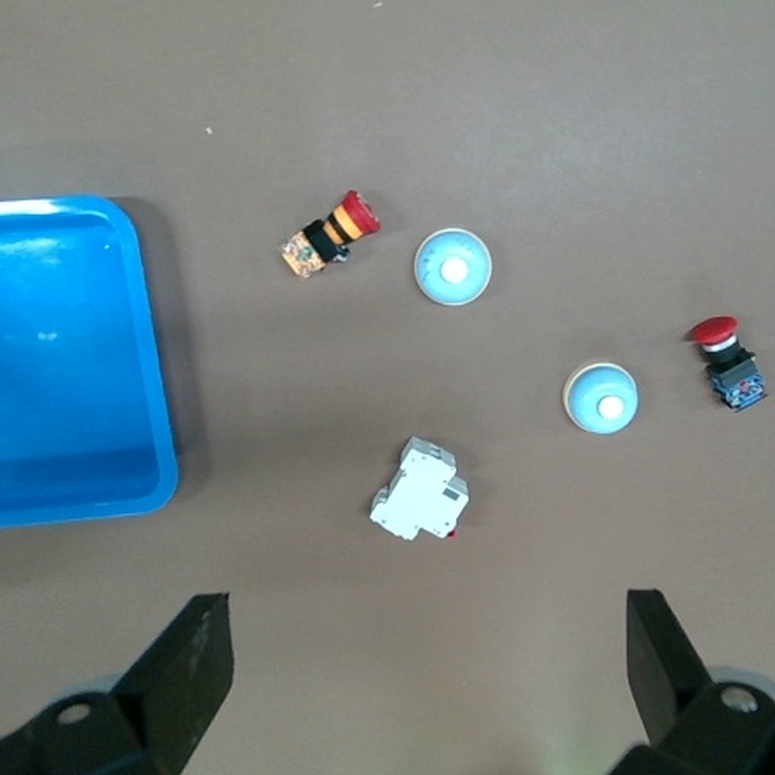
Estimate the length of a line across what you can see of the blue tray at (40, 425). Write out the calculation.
Real size ≈ 26.0 cm
Opposite edges: (21, 203), (46, 521)
Size in the image = √((46 - 21)² + (521 - 203)²) = 319 px
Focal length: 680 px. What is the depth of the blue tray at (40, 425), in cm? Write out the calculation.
Depth = focal length × real size / size in the image = 680 × 26.0 / 319 = 55.4 cm
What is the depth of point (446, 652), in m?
0.644
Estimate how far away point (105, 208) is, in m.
0.511
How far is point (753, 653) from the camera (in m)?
0.663
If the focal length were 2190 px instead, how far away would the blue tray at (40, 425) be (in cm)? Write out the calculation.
Depth = focal length × real size / size in the image = 2190 × 26.0 / 319 = 178.5 cm
